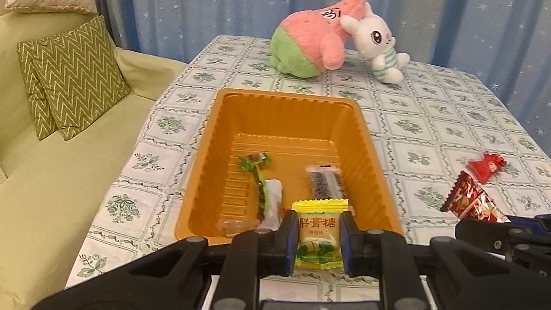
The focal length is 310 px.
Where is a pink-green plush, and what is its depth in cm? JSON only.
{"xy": [309, 40], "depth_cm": 58.4}
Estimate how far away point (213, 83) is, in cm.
57.7
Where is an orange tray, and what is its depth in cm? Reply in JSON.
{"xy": [302, 132], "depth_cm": 48.1}
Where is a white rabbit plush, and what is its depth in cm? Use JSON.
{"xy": [373, 39], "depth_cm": 62.2}
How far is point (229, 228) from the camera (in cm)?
31.8
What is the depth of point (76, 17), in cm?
86.5
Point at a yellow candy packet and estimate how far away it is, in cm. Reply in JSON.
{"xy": [318, 251], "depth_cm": 13.8}
